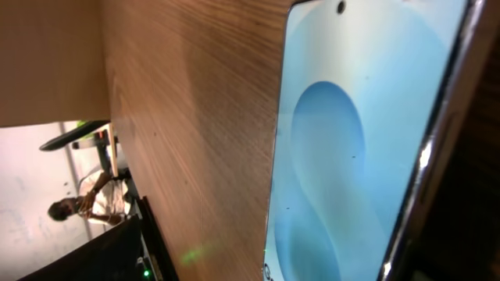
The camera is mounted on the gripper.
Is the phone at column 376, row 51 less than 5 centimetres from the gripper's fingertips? no
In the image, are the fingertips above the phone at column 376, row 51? no
